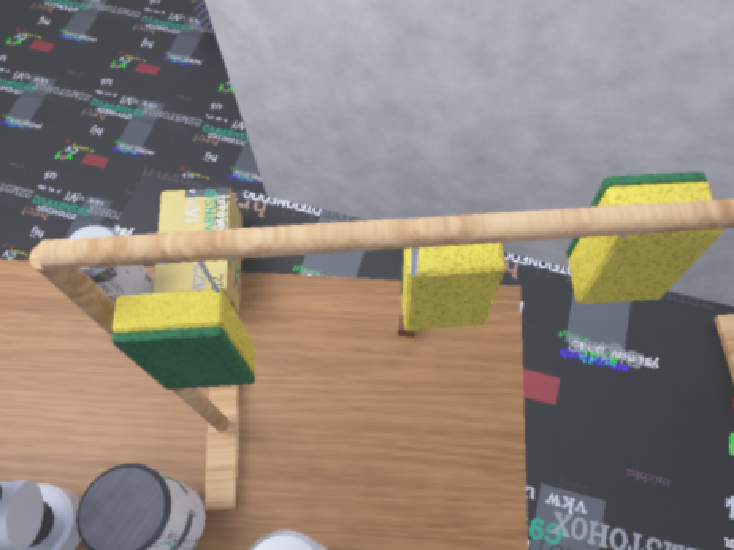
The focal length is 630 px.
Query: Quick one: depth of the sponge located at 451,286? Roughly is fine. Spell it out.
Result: Thirty-seven centimetres
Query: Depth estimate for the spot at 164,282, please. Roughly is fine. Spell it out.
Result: Sixty-five centimetres
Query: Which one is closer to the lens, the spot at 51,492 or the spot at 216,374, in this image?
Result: The spot at 216,374
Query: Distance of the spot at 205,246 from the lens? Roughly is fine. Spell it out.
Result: Thirty-one centimetres
